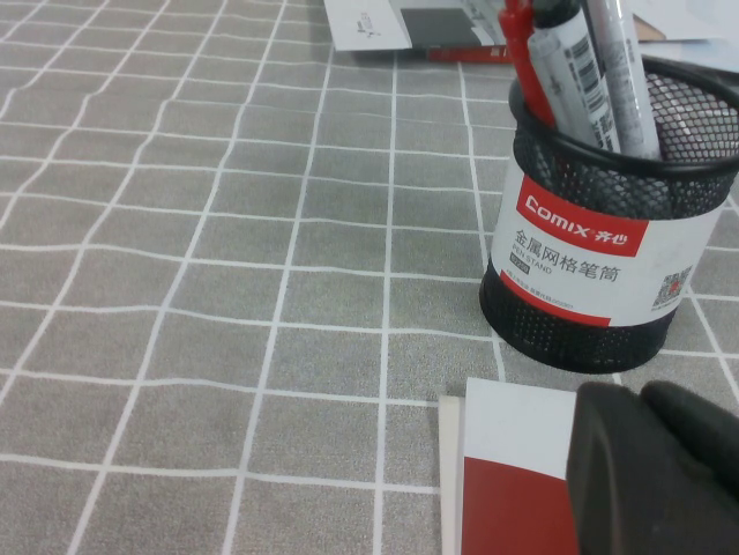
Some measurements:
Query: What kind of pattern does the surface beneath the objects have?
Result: A white grid on grey
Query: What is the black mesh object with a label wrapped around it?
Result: A pen stand
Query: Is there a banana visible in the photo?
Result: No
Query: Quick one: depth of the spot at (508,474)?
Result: Around 25.1 cm.
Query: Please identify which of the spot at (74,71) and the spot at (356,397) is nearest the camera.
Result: The spot at (356,397) is closer.
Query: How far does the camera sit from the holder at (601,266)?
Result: 26.3 cm or so.
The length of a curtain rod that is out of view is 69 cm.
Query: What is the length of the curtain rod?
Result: 69 cm
